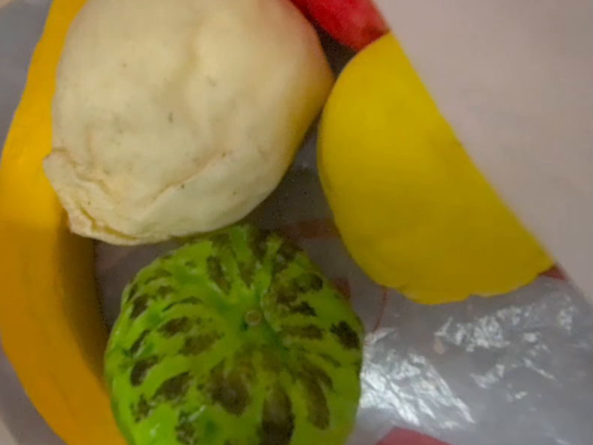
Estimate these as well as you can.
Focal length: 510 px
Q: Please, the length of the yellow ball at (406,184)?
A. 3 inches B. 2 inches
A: B.
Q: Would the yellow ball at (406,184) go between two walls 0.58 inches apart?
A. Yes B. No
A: B.
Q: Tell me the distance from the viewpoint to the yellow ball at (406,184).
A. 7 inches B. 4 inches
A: B.
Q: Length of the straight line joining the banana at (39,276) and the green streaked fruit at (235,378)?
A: 3 inches
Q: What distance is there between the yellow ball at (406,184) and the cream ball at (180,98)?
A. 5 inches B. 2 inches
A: B.
